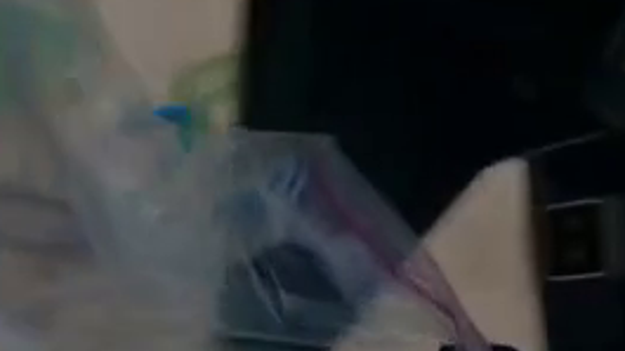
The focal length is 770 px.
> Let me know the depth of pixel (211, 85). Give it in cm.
33.8 cm
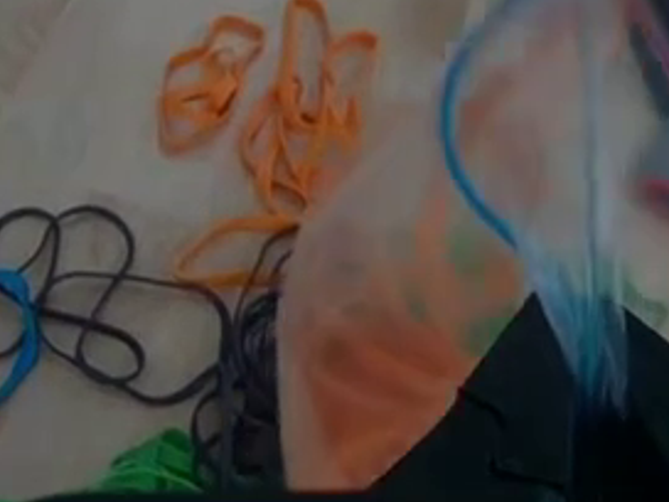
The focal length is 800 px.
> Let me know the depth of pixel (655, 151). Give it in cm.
41.3 cm
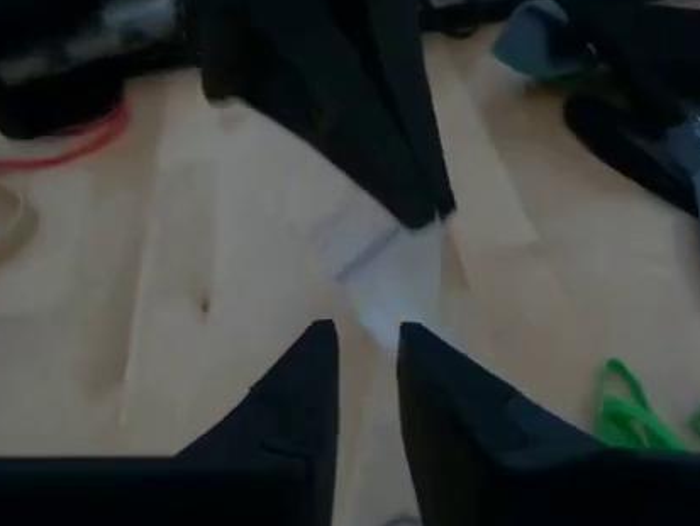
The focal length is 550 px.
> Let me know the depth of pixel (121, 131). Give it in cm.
38.5 cm
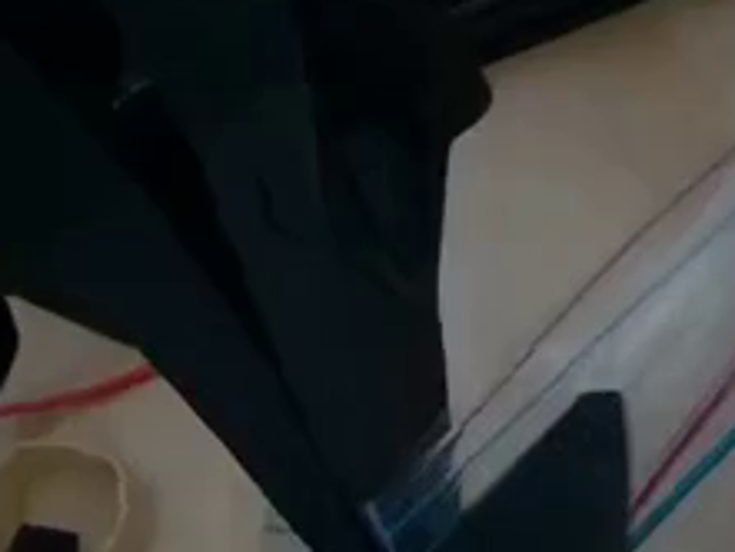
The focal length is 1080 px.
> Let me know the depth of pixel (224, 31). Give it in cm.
12.8 cm
